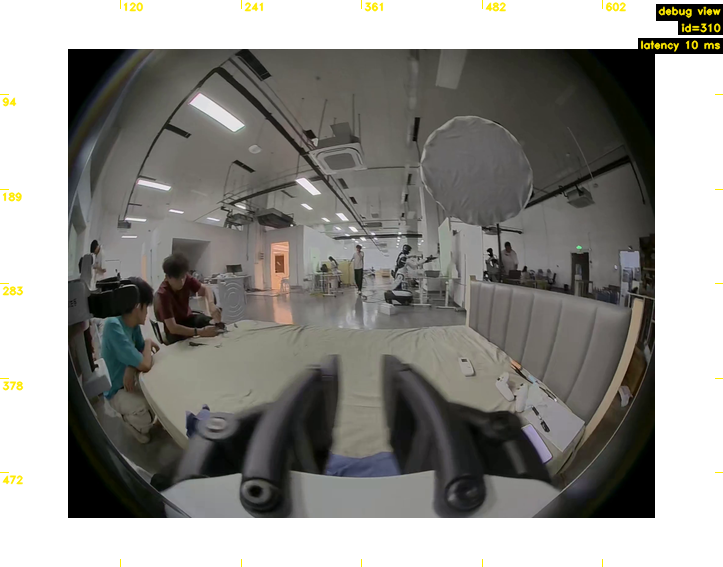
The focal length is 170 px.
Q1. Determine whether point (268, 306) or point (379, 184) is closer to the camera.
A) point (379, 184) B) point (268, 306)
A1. B)

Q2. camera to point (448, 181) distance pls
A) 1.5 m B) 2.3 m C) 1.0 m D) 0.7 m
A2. C)

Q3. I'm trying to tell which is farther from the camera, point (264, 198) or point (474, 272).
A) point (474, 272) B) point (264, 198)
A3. B)

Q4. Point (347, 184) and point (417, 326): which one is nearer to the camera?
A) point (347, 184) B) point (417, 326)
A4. B)

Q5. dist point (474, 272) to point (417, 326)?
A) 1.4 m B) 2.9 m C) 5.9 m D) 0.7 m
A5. A)

